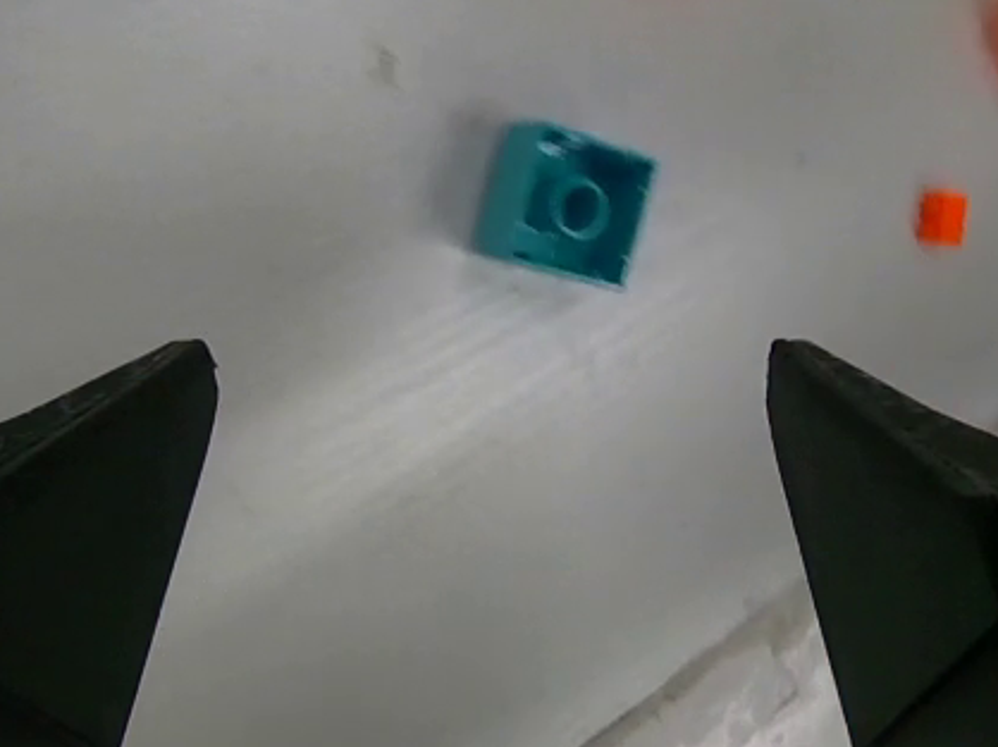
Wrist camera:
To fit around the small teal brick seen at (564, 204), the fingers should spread 1.4in.
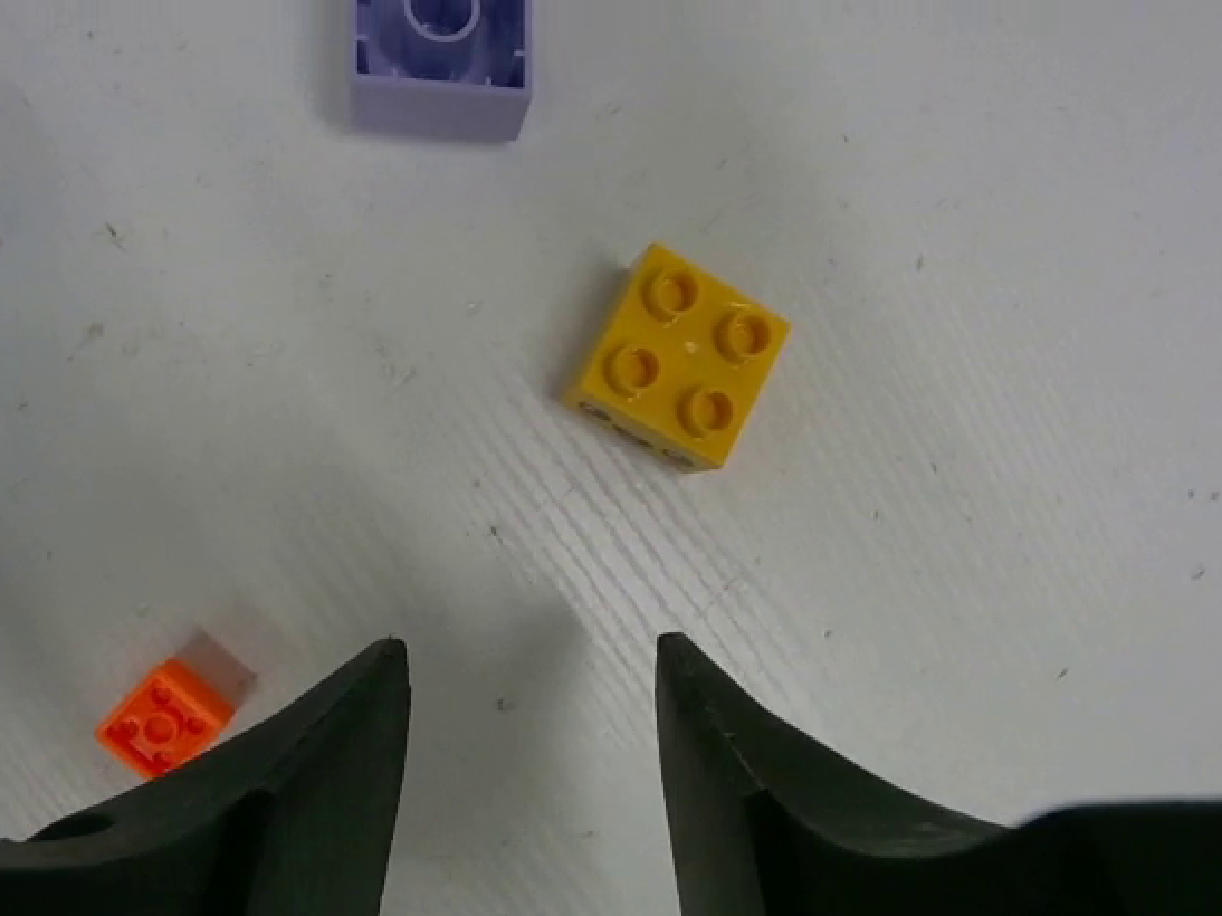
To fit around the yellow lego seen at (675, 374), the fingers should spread 1.2in.
